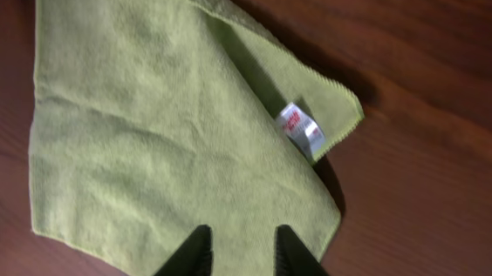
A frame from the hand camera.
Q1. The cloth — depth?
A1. Approximately 24.5 cm.

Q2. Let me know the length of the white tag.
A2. Maybe 3.9 cm.

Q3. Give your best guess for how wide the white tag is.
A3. I'd estimate 2.1 cm.

